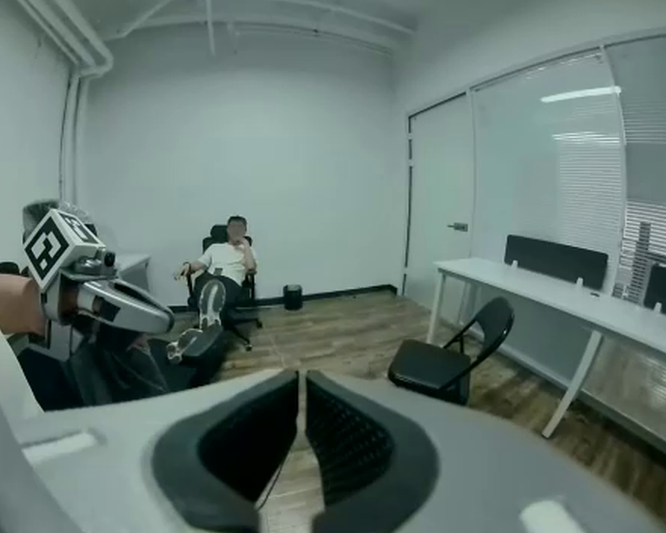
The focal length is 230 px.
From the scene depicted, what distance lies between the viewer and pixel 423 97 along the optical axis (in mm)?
2252

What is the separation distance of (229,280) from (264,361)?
0.695 meters

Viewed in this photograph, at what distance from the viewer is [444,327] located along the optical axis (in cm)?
226.1

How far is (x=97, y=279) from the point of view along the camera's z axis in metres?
0.186

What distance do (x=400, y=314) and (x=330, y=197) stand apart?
1.582 metres

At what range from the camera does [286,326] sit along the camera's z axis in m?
2.235

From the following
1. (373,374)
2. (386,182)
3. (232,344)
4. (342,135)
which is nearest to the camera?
(373,374)

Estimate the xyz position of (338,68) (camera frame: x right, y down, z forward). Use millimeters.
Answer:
(133, -2478, 2336)

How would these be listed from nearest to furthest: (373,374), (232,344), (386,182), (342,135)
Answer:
(373,374), (232,344), (342,135), (386,182)

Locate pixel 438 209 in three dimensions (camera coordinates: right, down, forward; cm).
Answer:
(117.4, -62.0, 241.6)

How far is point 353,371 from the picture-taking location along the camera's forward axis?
1625mm

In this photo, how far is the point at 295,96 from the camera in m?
2.246

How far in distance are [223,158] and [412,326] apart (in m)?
2.685

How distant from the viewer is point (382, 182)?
284.2 cm

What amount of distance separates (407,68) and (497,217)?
219.1 cm

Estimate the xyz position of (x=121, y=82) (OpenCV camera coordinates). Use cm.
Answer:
(-231.2, -210.4, 147.3)

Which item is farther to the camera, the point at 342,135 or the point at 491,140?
the point at 342,135

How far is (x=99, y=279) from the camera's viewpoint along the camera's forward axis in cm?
18.9

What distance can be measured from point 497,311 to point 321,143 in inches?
94.84

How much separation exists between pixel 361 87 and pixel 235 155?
72.51 inches

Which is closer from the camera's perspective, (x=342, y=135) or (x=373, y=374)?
(x=373, y=374)

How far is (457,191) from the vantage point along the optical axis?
6.995ft

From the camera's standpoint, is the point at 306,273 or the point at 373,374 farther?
the point at 306,273
